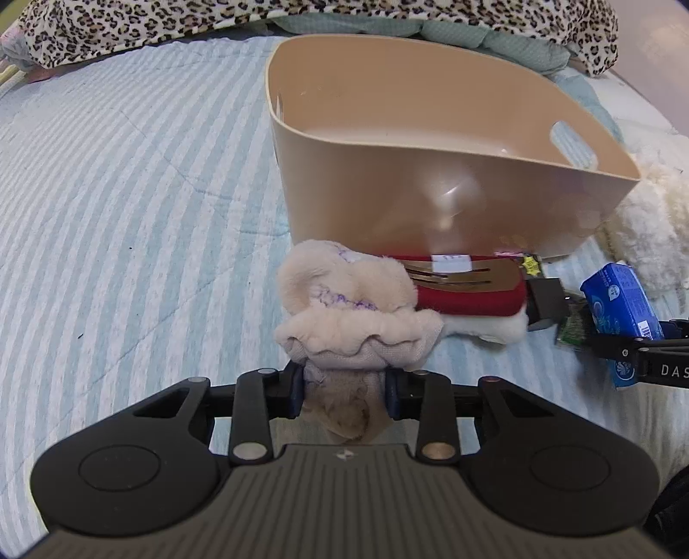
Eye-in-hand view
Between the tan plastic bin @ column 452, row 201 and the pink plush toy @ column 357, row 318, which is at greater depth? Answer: the tan plastic bin
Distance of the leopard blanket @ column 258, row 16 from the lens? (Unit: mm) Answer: roughly 419 millimetres
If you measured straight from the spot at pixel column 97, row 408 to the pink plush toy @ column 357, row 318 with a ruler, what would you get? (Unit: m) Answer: roughly 0.177 metres
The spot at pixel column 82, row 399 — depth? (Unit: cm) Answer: roughly 14.4 centimetres
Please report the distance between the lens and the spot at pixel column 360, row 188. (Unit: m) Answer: roughly 0.149 metres
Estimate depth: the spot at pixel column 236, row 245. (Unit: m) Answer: roughly 0.223 metres
